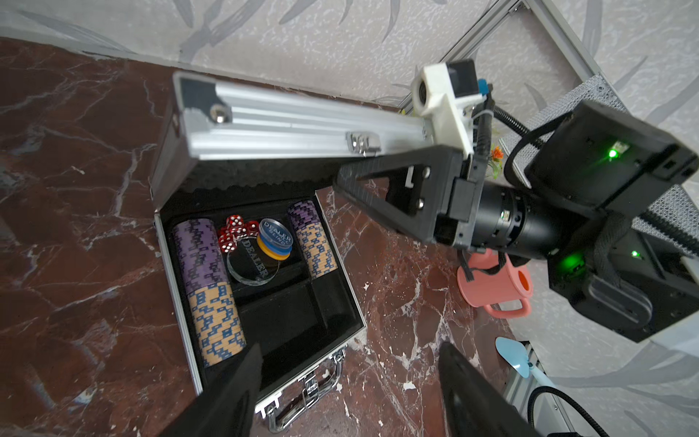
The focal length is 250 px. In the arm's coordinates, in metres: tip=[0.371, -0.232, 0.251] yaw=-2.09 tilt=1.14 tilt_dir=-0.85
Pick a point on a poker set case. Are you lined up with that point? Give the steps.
Poker set case: pixel (234, 155)
Spot straight below the gripper: (220, 373)
Error right in the picture ≈ -0.058 m (measured in the arm's xy plane; from this camera angle, the point appears right of the landing spot)
Error up in the picture ≈ 0.077 m
Picture right, in the arm's axes = (cos(yaw), sin(yaw)) = (cos(-2.09), sin(-2.09)) = (-0.496, -0.868)
Picture up, in the arm's axes = (-sin(yaw), cos(yaw)) = (0.868, -0.496)
Move = error right · picture right + error up · picture up = -0.058 · (-0.496, -0.868) + 0.077 · (0.868, -0.496) = (0.096, 0.012) m
Goal = tip + move = (0.371, -0.232) + (0.096, 0.012) = (0.467, -0.220) m
Distance to move = √(0.096² + 0.012²) = 0.097 m
Lined up (within 0.02 m)? 0.097 ≥ 0.02, so no
